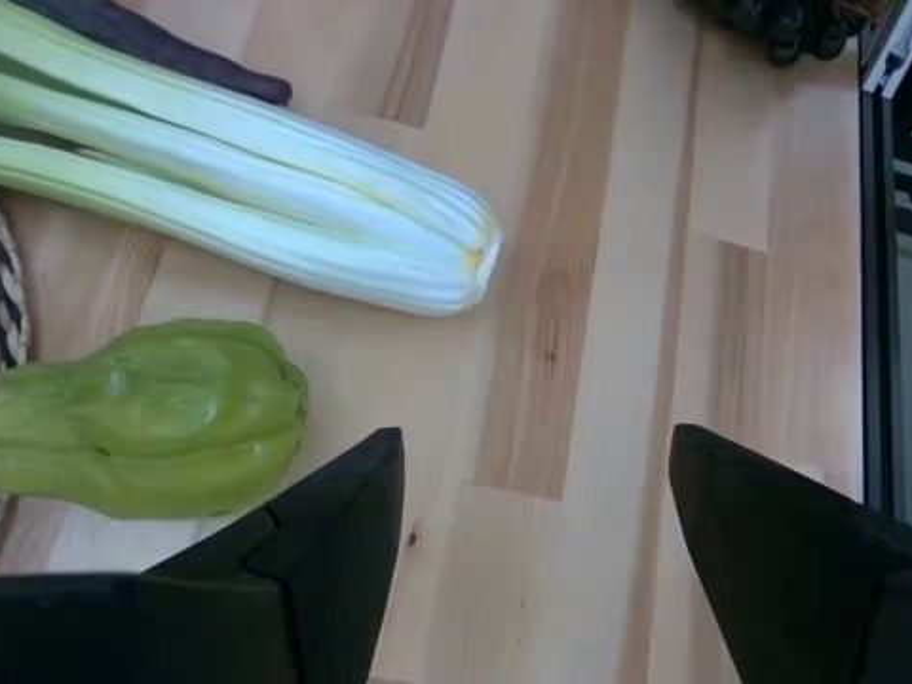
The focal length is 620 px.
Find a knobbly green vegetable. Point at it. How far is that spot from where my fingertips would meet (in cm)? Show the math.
Where the fingertips would meet: at (537, 456), depth ≈ 11.0 cm
Knobbly green vegetable: at (135, 418), depth ≈ 17.3 cm
Ahead = object depth − fingertip depth = 17.3 − 11.0 = 6.3 cm
Right of the fingertips ≈ -10.8 cm
Down from the fingertips ≈ 0.1 cm
Straight-line distance = √(ahead² + right² + down²) = √(6.3² + (-10.8)² + 0.1²) = 12.5 cm
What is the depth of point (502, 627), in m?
0.233
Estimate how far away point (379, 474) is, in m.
0.087
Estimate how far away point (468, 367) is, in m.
0.259
